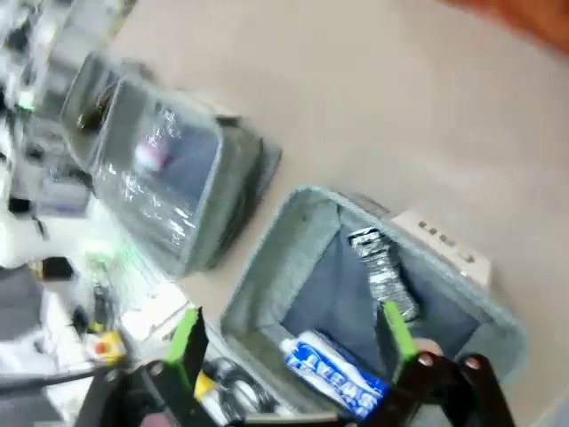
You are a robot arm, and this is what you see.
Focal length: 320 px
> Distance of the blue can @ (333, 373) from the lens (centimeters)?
32.8 cm, roughly.
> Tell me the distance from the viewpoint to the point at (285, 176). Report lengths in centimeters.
Around 42.8 cm.
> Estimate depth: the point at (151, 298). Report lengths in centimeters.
I'd say 68.6 cm.
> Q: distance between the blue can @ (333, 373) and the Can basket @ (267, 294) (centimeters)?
Around 13.5 cm, point to point.
